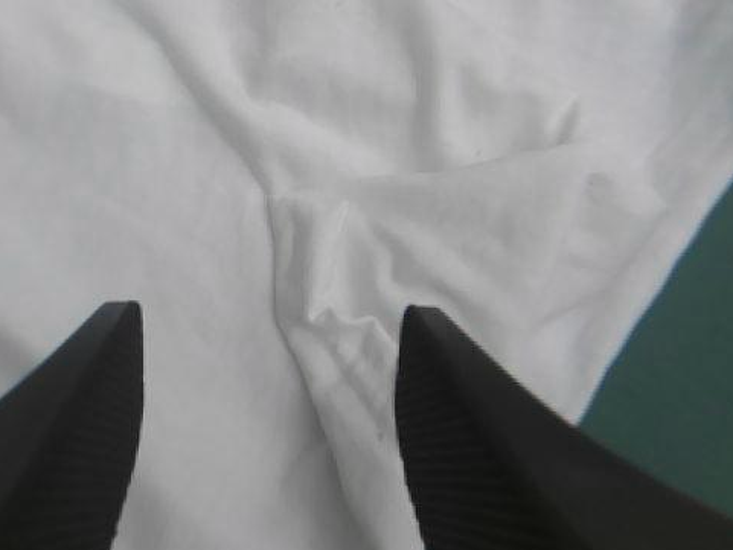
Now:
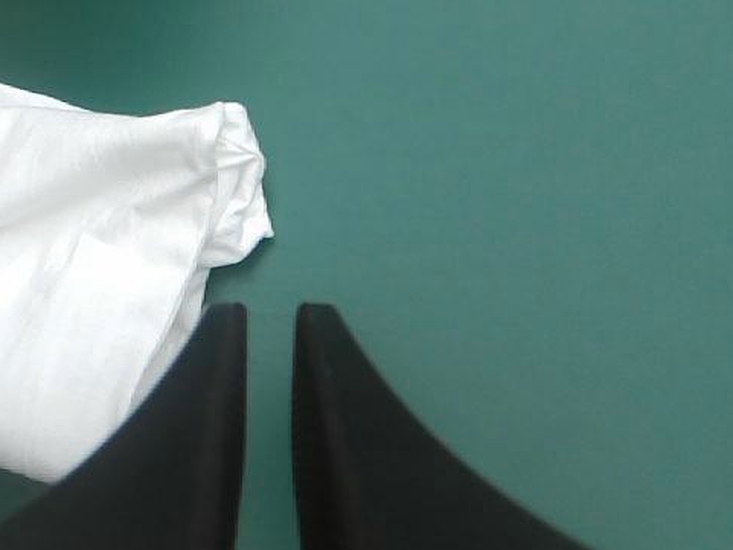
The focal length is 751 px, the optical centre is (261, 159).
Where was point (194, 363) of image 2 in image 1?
on the gripper
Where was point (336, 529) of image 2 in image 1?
on the gripper
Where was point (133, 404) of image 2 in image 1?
[572, 406]
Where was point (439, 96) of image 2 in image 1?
out of view
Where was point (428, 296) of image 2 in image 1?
out of view
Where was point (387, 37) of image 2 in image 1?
out of view
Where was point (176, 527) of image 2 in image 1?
on the gripper
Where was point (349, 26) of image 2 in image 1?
out of view
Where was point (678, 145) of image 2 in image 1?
out of view
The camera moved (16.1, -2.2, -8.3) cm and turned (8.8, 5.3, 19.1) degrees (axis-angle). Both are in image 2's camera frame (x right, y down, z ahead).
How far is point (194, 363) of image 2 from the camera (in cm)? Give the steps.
In image 1: it moves with the camera, so can't triangulate
Depth by eye ≈ 9.7 cm
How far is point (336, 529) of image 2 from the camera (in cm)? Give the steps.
In image 1: it moves with the camera, so can't triangulate
Depth by eye ≈ 7.0 cm
